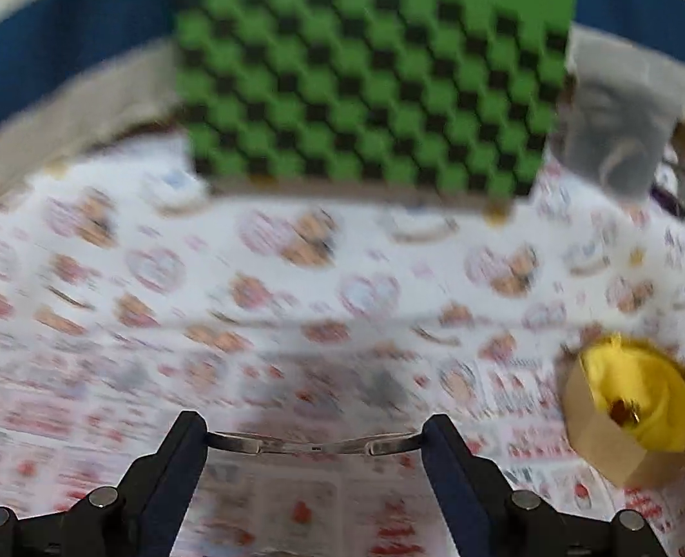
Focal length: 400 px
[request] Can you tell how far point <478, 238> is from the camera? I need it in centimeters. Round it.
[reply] ~23 centimeters
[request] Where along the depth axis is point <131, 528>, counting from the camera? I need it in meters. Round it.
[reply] ~0.06 meters
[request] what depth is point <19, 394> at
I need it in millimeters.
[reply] ~213 millimeters
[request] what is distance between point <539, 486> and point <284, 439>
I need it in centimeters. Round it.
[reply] ~16 centimeters
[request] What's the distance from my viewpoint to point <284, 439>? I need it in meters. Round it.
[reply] ~0.21 meters
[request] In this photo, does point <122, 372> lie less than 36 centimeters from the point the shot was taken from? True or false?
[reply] true
